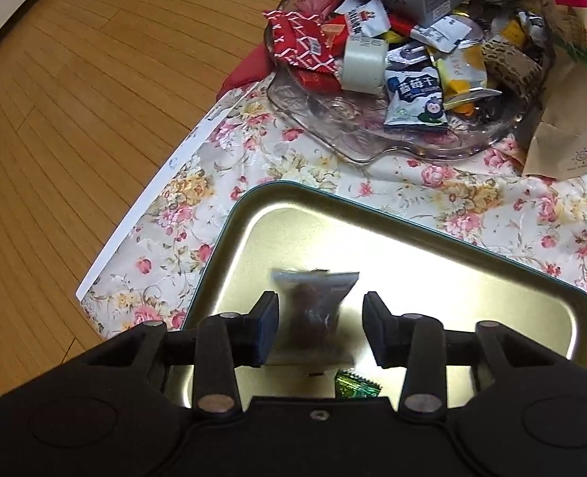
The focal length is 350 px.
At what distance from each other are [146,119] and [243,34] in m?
0.30

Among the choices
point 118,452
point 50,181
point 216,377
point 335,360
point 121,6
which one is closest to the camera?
point 118,452

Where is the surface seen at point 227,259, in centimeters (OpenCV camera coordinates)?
(-5.2, 1.6, 27.5)

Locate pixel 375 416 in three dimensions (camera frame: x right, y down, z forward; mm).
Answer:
(15, 34, 59)

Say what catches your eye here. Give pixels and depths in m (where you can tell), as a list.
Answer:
- clear-wrapped snack [313, 304]
- gold tin tray [530, 292]: 0.242 m

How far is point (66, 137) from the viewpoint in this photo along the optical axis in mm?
734

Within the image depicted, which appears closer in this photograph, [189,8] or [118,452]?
[118,452]

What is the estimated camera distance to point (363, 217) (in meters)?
0.27

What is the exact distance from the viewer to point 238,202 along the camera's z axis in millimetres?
254

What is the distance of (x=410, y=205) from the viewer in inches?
10.64

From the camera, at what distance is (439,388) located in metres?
0.06

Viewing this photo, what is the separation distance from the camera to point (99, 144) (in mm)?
708

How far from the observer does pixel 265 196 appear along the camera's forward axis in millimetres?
274

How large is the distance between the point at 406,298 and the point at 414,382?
20.0 centimetres

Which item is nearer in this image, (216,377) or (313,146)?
(216,377)

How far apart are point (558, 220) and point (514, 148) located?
0.07 meters

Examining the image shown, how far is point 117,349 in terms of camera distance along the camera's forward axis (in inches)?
3.24

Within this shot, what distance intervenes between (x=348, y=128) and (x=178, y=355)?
0.727ft
